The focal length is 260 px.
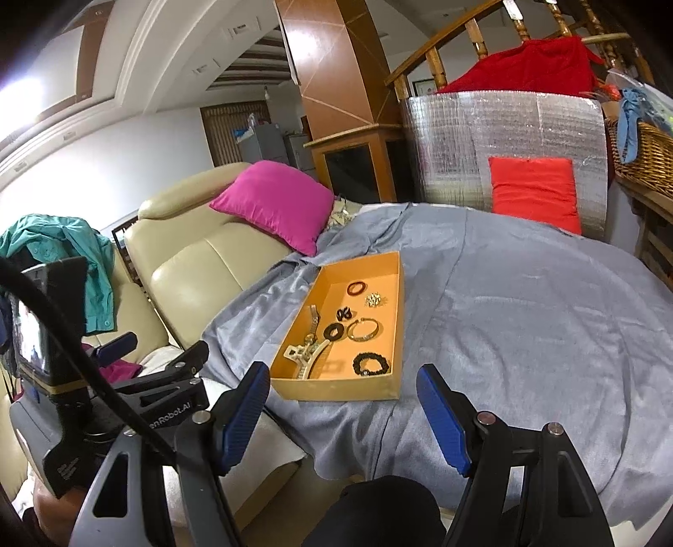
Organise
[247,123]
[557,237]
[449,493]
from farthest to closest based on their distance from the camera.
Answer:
[247,123]
[557,237]
[449,493]

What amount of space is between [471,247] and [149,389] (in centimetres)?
81.7

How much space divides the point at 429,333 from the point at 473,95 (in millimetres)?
1096

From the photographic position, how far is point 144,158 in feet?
8.946

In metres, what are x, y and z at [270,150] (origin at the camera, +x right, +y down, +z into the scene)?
(-1.221, -2.545, 3.875)

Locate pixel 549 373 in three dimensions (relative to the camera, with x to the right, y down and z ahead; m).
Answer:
(0.321, 0.116, 0.288)

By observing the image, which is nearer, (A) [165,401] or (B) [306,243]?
(A) [165,401]

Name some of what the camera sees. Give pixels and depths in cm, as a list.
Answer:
- grey bedspread (526, 303): 43.4 cm

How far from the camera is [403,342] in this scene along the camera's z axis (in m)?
0.443

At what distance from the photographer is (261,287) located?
2.545ft

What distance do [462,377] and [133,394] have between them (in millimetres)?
397

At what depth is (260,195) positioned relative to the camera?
0.768 meters

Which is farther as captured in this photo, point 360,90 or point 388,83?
point 388,83

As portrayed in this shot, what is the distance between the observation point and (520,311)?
0.421m

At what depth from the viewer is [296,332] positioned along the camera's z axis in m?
0.492

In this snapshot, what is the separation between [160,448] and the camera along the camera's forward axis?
65 mm

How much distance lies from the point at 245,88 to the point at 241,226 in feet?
15.393

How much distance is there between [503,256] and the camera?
2.050ft
